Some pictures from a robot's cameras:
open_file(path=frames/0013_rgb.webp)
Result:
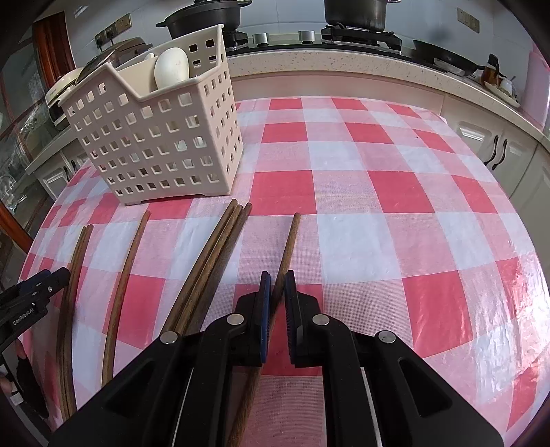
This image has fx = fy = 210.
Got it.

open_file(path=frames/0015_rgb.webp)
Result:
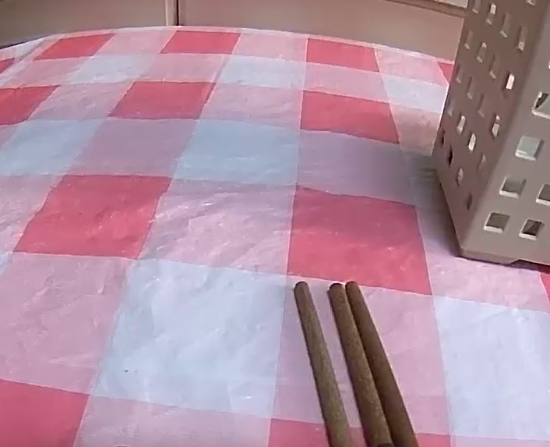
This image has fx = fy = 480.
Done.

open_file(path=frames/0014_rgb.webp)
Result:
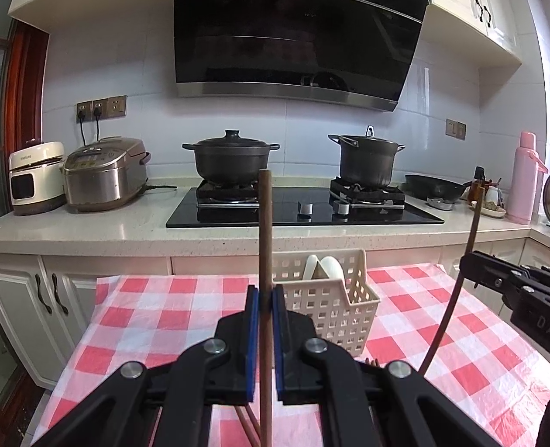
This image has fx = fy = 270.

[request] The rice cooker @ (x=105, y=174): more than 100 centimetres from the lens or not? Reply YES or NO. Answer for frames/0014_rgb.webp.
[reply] NO
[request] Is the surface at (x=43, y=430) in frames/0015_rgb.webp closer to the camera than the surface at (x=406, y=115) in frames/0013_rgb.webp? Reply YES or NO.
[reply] YES
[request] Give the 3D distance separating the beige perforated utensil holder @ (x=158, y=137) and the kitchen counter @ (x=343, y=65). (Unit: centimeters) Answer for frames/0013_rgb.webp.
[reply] about 33.5 centimetres
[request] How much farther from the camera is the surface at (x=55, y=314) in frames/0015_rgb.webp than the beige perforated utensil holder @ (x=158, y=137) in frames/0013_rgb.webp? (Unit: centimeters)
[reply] 2.1 centimetres
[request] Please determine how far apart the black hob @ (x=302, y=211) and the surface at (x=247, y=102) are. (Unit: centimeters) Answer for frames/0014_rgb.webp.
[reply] about 60.5 centimetres
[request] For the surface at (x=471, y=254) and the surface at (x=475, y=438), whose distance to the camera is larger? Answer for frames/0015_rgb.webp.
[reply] the surface at (x=471, y=254)
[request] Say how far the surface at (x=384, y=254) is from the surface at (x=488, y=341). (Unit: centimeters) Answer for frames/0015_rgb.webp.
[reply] about 5.4 centimetres
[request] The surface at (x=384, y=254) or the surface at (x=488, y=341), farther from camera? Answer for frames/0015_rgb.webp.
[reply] the surface at (x=384, y=254)
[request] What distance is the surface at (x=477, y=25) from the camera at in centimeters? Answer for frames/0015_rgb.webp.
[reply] about 18.5 centimetres
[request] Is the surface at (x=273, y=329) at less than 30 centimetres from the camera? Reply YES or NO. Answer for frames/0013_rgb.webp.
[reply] YES
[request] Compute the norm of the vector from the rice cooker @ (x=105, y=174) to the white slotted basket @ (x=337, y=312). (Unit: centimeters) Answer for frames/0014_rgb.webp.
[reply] about 71.7 centimetres
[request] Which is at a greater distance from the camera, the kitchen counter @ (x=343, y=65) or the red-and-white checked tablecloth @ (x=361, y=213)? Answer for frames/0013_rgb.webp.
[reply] the kitchen counter
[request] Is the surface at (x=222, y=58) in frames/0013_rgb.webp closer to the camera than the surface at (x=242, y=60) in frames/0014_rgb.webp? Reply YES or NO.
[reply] YES
